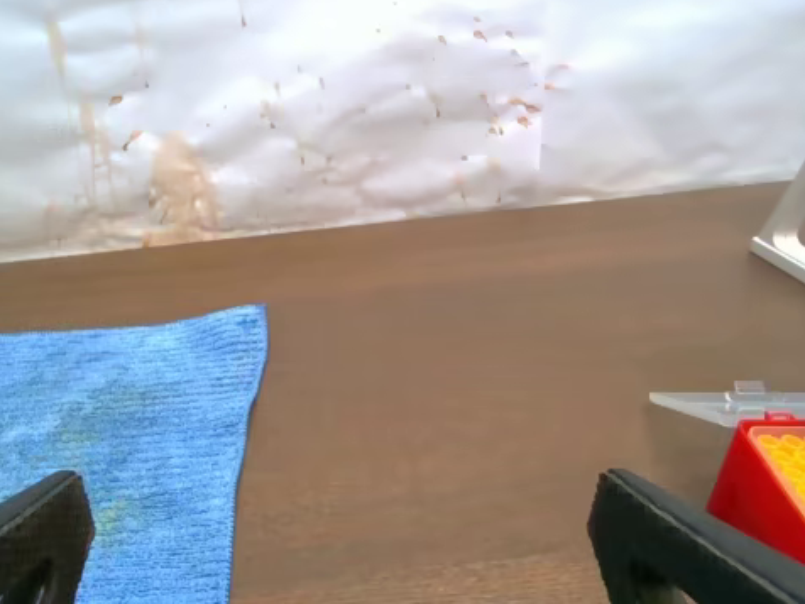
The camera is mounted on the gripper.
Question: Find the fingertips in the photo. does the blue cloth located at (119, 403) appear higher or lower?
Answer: higher

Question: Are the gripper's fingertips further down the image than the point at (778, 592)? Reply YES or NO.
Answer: NO

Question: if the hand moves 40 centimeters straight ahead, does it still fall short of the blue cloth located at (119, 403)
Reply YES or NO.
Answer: NO

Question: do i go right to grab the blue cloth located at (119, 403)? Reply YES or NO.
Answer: NO

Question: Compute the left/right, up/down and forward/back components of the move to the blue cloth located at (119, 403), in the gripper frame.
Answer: left by 15.8 centimeters, down by 15.7 centimeters and forward by 22.5 centimeters

